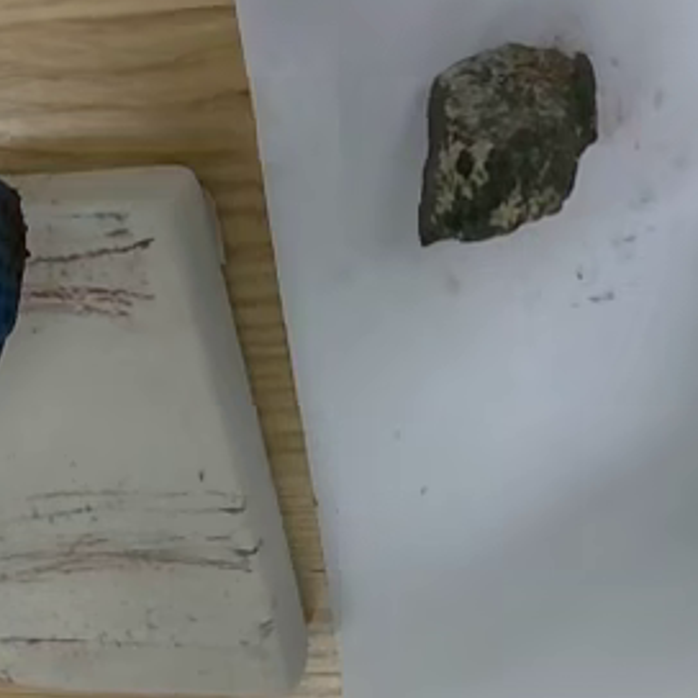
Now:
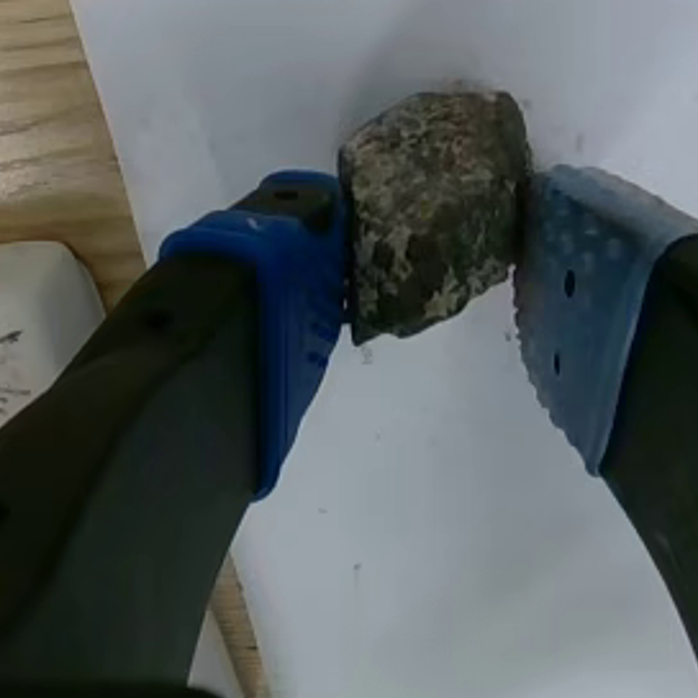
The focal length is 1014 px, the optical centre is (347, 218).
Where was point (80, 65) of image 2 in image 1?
[225, 8]
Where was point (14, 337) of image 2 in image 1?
[145, 244]
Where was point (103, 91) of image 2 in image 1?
[240, 33]
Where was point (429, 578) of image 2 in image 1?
[486, 505]
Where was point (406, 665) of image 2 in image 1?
[457, 592]
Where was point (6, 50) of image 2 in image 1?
out of view
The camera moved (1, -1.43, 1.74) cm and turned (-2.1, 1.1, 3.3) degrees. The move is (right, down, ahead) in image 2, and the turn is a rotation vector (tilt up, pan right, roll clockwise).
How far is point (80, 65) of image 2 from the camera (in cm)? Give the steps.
In image 1: (225, 8)
Lens distortion: small
Corrected for the turn = (225, 8) rotated by (2.1, -1.1, -3.3) degrees = (191, -24)
Parallax in x = 191 - 80 = 111 px
Pixels from centre = 191 - 347 = -156 px
Depth = (focal length * move right - pixels from centre * move ahead) / parallax = (1014 * 1 - (-156) * 1.74) / 111 = (1014 - (-271.44)) / 111 = 1285.44 / 111 = 11.6 cm
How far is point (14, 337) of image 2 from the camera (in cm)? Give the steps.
In image 1: (145, 244)
Lens distortion: small
Corrected for the turn = (145, 244) rotated by (2.1, -1.1, -3.3) degrees = (126, 219)
Parallax in y = 219 - 337 = -118 px
Pixels from centre = 219 - 218 = 1 px
Depth = (focal length * move down - pixels from centre * move ahead) / parallax = (1014 * (-1.43) - 1 * 1.74) / (-118) = (-1450.02 - 1.74) / (-118) = -1451.76 / (-118) = 12.3 cm
